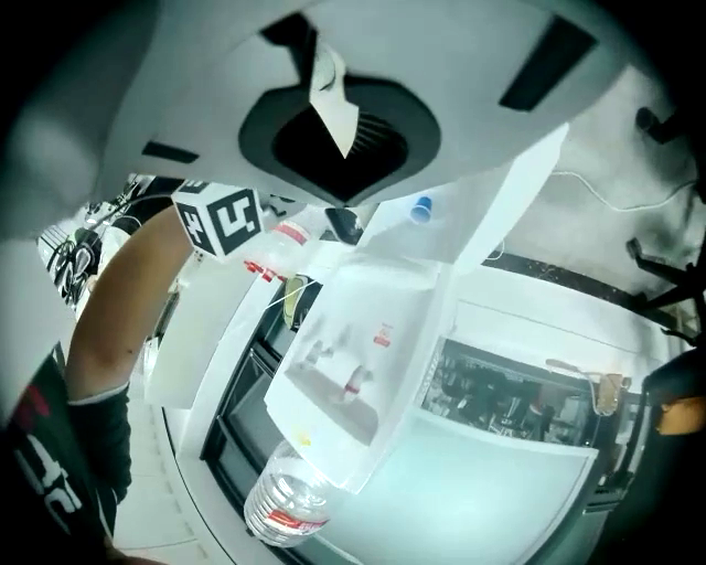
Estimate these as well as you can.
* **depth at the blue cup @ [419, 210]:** 51.4 centimetres
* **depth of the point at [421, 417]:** 68.7 centimetres
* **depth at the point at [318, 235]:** 109.0 centimetres
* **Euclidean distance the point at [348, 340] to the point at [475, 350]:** 71.5 centimetres
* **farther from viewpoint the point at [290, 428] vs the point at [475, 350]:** the point at [475, 350]
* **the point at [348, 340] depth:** 34.4 centimetres
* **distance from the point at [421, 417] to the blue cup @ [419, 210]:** 96.7 centimetres
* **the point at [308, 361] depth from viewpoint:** 34.2 centimetres
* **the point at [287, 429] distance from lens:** 26.3 centimetres
